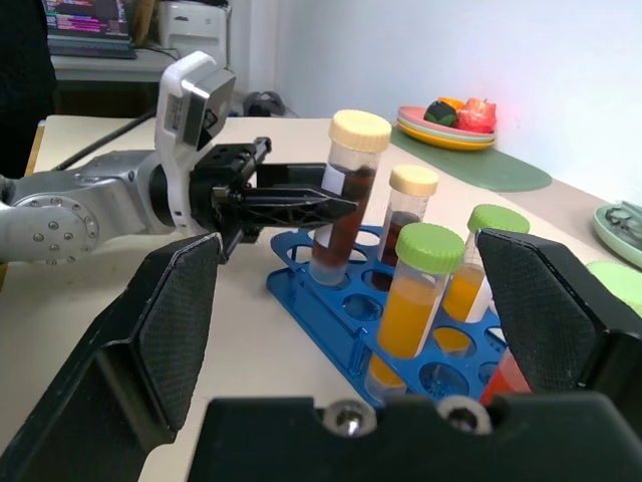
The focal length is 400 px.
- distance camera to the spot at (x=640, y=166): 568mm
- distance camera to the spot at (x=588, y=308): 63mm
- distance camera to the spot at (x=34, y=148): 522mm
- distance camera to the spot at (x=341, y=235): 265mm
